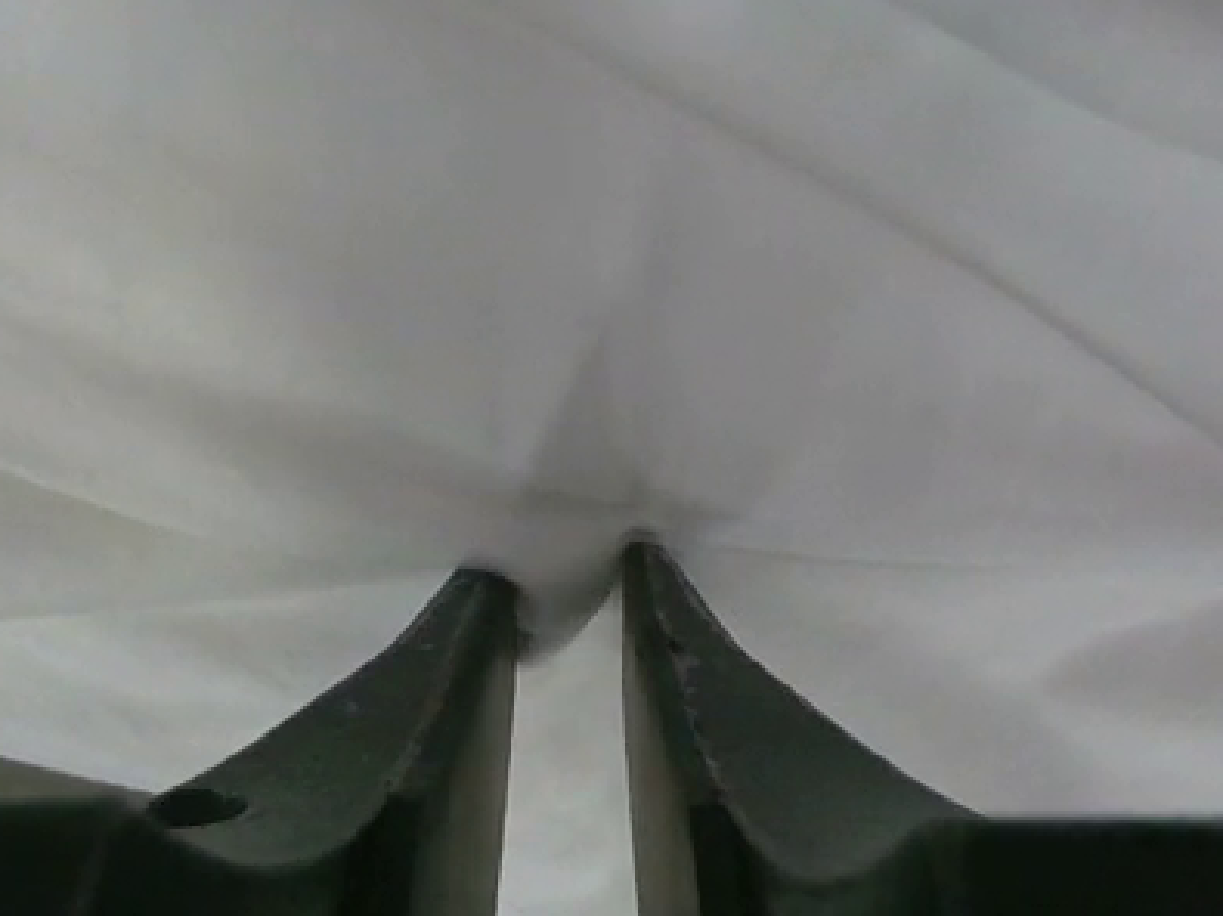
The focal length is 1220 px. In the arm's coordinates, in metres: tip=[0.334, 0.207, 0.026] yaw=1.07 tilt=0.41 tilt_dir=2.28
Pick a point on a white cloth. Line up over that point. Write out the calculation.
White cloth: pixel (258, 140)
Going straight down, the gripper lands at: (562, 552)
Error right in the picture ≈ -0.031 m
Error up in the picture ≈ 0.054 m
Picture right, in the arm's axes = (cos(yaw), sin(yaw)) = (cos(1.07), sin(1.07)) = (0.480, 0.877)
Picture up, in the arm's axes = (-sin(yaw), cos(yaw)) = (-0.877, 0.480)
Move = error right · picture right + error up · picture up = -0.031 · (0.480, 0.877) + 0.054 · (-0.877, 0.480) = (-0.062, -0.001) m
New position = tip + move = (0.334, 0.207) + (-0.062, -0.001) = (0.272, 0.206) m
Length of the move = √((-0.062)² + (-0.001)²) = 0.062 m
Lined up before the move (within 0.02 m)? 0.062 ≥ 0.02, so no
